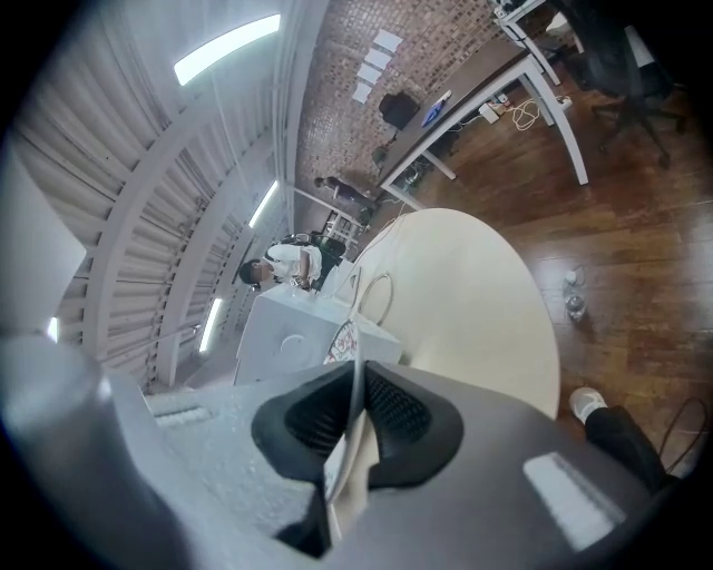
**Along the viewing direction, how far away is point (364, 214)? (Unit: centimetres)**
398.8

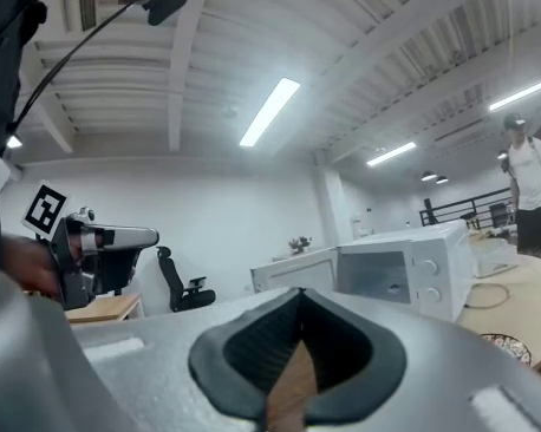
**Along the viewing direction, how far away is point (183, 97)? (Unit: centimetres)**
196.3

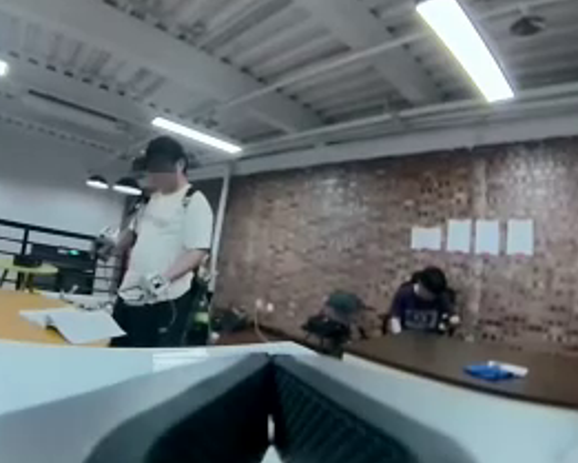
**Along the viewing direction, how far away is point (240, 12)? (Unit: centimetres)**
229.0

